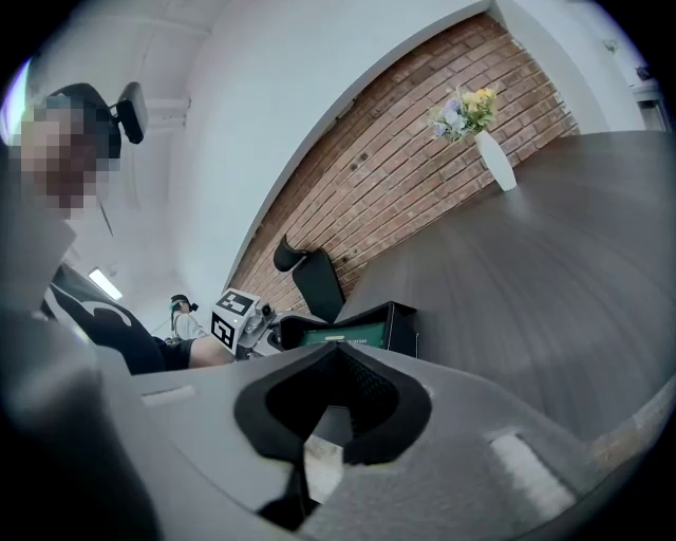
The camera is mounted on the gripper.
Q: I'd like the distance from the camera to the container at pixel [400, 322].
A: That's 21.3 cm.
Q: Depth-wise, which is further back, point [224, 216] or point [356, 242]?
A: Probably point [224, 216].
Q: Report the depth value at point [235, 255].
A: It's 122.4 cm away.
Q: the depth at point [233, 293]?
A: It's about 25.1 cm away.
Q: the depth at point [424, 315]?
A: That's 27.6 cm.
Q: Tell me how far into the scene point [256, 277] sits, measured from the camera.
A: 145.4 cm, roughly.
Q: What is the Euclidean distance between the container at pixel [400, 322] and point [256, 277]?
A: Close to 153.5 cm.
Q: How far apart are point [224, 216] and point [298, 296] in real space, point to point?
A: The distance is about 88.0 cm.
